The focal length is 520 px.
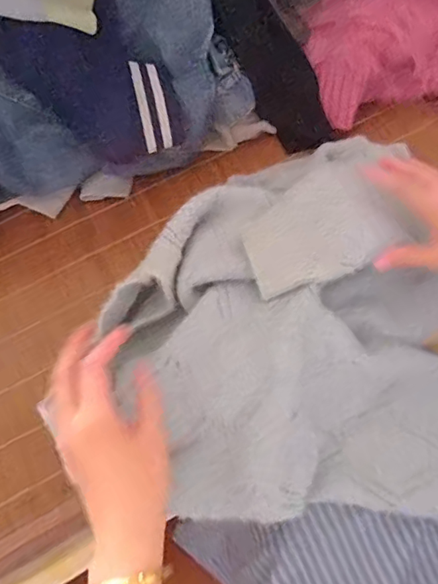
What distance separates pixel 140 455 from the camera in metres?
0.39

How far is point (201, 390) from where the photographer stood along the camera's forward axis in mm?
475

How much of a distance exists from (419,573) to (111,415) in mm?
305

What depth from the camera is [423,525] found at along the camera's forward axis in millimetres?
479

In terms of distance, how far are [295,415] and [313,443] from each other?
32mm

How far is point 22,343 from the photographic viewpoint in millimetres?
581

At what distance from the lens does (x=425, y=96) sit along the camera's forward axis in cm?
57.4

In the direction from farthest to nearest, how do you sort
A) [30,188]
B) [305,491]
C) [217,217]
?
[30,188] > [217,217] > [305,491]

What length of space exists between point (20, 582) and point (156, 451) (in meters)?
0.22

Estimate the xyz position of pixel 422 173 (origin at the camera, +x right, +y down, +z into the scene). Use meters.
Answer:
(0.186, -0.108, 0.453)

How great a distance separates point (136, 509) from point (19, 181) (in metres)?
0.37

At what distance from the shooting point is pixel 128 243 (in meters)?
0.61

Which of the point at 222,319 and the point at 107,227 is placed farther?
the point at 107,227

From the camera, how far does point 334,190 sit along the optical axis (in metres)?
0.48

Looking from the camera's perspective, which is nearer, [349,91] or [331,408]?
[331,408]

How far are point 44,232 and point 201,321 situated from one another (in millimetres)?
249

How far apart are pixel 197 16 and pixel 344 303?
0.35 m

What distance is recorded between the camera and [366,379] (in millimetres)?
471

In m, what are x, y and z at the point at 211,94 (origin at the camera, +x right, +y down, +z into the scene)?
(-0.009, -0.222, 0.563)

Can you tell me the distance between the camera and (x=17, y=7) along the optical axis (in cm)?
46.7

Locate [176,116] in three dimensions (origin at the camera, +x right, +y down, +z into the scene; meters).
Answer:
(-0.048, -0.197, 0.569)

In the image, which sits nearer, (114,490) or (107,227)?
(114,490)

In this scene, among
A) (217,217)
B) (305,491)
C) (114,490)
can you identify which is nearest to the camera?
(114,490)
